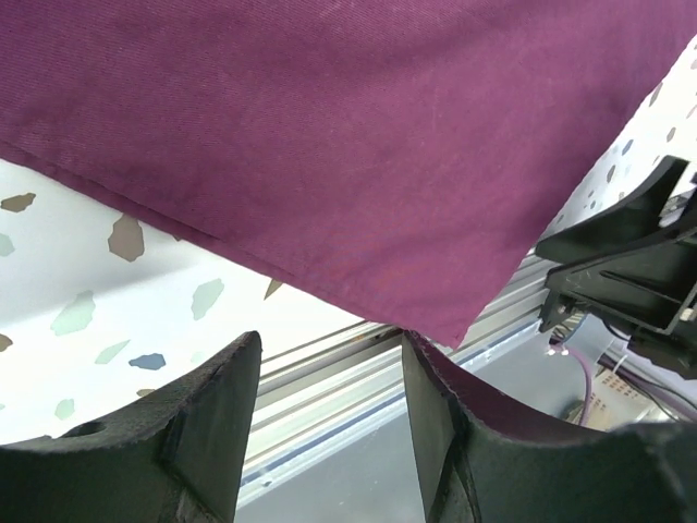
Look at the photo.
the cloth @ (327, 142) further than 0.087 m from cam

Yep

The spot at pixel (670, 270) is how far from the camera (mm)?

About 269 mm

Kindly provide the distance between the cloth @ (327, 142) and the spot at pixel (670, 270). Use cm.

About 23.9 cm

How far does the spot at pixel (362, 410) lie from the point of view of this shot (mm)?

About 326 mm

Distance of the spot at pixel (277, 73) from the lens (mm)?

About 150 mm

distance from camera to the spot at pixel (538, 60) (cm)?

About 23.3 cm

